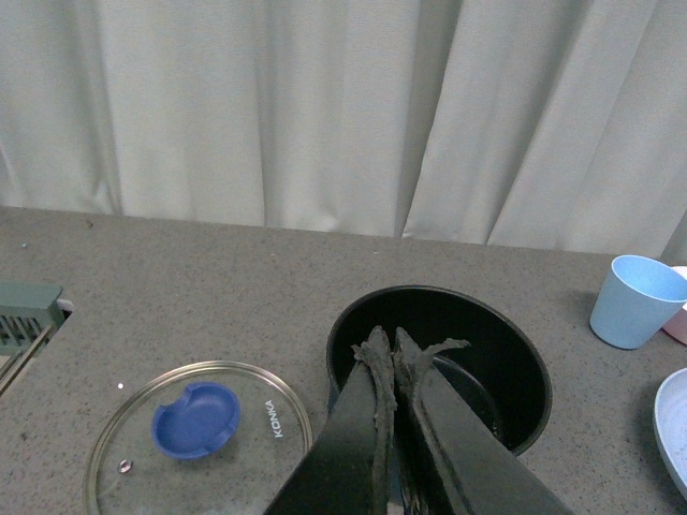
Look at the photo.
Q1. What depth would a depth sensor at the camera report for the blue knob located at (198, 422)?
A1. 12 inches

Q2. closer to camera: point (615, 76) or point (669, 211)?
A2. point (615, 76)

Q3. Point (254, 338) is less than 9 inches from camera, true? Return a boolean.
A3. false

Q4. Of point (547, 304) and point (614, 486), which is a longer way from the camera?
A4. point (547, 304)

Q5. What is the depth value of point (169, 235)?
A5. 23 inches

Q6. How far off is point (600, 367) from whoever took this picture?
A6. 18 inches

